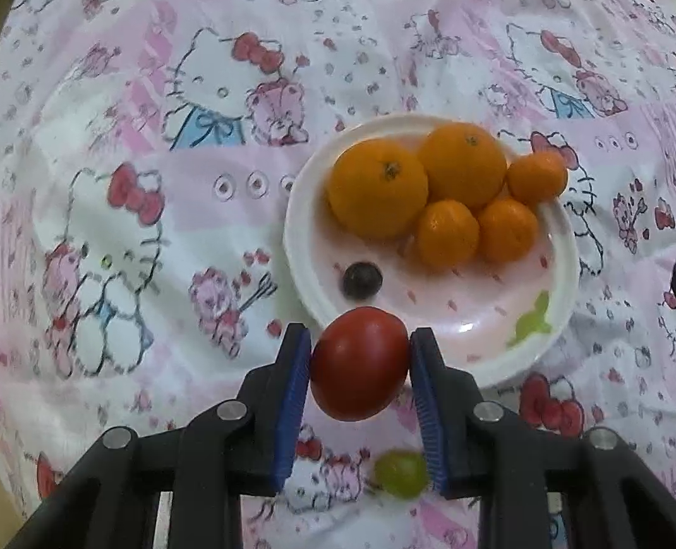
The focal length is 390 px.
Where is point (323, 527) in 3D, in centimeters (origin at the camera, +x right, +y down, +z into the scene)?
(-1.0, 14.5, 18.9)

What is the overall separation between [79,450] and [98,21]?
13.92 inches

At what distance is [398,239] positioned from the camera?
0.835ft

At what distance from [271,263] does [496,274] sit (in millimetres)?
151

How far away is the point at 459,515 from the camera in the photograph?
0.20m

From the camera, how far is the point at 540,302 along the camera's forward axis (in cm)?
23.3

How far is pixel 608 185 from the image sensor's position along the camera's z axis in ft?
0.88

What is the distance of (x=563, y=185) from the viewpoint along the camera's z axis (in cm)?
22.7

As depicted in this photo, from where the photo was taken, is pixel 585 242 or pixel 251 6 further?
pixel 251 6

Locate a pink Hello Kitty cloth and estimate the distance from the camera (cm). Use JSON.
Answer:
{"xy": [203, 99], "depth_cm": 26.0}

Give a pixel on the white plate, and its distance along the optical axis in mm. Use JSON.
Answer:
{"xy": [555, 314], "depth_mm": 221}

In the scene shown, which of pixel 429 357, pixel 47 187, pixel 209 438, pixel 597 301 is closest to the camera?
pixel 209 438

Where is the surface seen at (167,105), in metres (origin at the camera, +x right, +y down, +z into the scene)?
(-0.129, -0.123, 0.250)

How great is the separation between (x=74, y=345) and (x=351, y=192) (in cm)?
19.1

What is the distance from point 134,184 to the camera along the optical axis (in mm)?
225

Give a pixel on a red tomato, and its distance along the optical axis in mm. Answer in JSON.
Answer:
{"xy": [359, 364], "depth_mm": 111}

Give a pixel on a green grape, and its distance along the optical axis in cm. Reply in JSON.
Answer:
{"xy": [401, 474], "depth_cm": 19.2}

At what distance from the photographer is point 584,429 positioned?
0.699ft

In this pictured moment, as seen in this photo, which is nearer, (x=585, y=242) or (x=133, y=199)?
(x=133, y=199)

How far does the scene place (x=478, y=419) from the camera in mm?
76

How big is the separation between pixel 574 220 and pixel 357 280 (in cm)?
18.3
